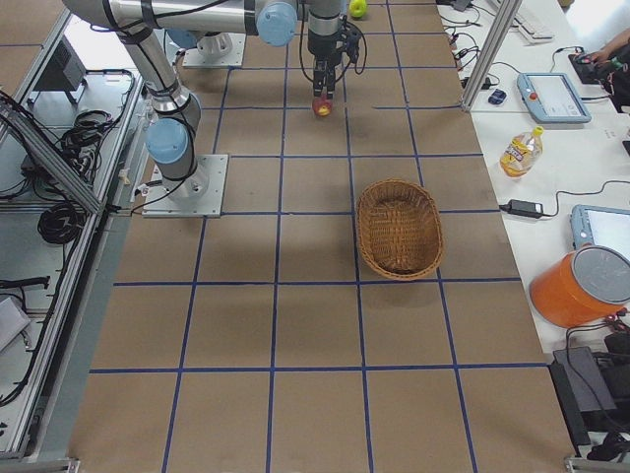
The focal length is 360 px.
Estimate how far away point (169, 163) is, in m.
1.048
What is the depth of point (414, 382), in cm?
92.8
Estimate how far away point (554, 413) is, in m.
0.889
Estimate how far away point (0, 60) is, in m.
1.520
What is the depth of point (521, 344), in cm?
97.2
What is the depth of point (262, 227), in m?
1.155
